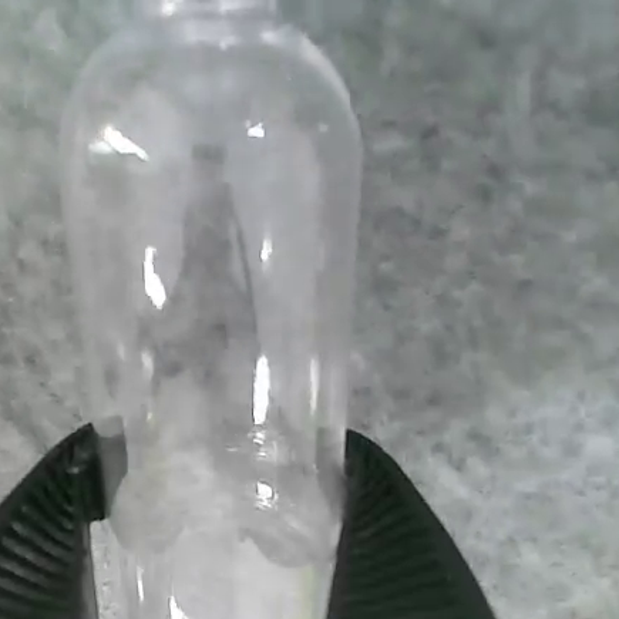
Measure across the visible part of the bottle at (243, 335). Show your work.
Physical size ≈ 5.5 cm
Edge pixels: (83, 335), (349, 335)
Size in pixels = 349 - 83 = 266 px
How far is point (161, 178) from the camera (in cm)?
10.4
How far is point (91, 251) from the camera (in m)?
0.117
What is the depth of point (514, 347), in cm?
11.9
